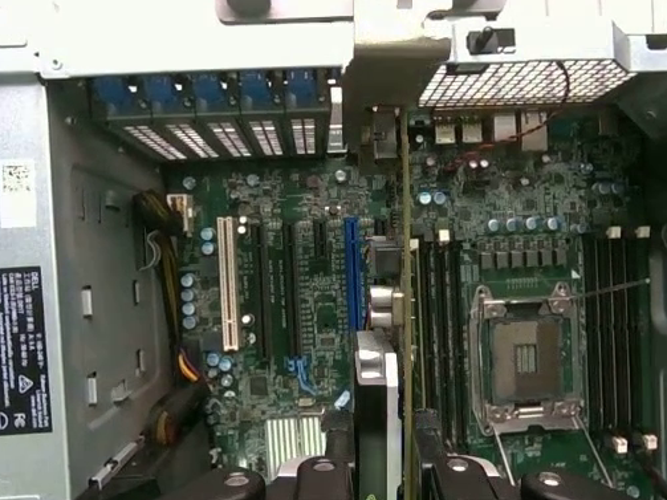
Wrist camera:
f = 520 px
Distance of the bare CPU socket at (524,360) from the lens? Tell me briefly.

Somewhere near 35.1 cm.

Work out which of pixel (139,32) and the gpu at (378,393) is closer to the camera. Tell me briefly.

Going with the gpu at (378,393).

Which is farther out, pixel (614,77) or pixel (373,216)? Tell me briefly.

Pixel (373,216) is deeper.

Depth of pixel (179,1) from the viewer? Tell me briefly.

Roughly 37.4 cm from the viewpoint.

Check whether the distance from the camera to pixel (183,329) is below 10 cm. Yes or no?

no

From the viewpoint of this shot, is pixel (434,104) under 60 cm away? Yes or no?

yes

Let me know the depth of pixel (418,433). Tell me briefly.

I'd say 13.1 cm.

